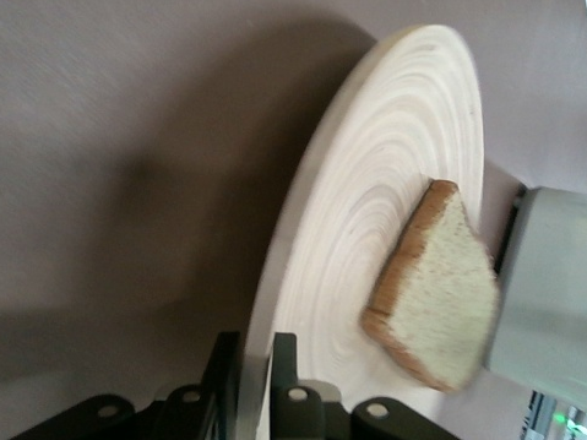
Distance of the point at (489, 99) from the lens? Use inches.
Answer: 17.6 in
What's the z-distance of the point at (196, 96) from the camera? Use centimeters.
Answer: 18.3 cm
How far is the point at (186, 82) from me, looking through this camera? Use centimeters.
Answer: 17.8 cm
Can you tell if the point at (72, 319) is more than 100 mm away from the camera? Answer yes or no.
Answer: yes
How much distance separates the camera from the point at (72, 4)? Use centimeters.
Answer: 13.9 cm
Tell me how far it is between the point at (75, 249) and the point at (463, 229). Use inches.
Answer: 10.1 in
